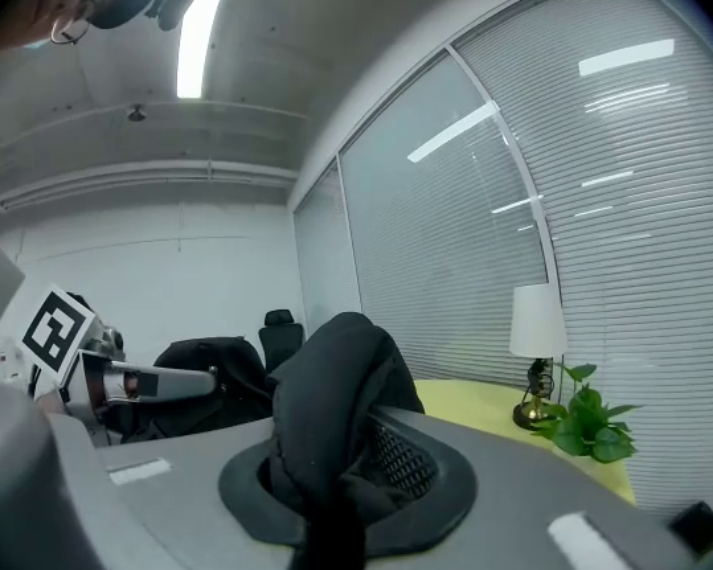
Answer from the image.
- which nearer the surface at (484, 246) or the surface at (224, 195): The surface at (484, 246)
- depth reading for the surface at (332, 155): 1.6m
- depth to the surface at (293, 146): 2.4m
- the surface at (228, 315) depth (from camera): 2.0m
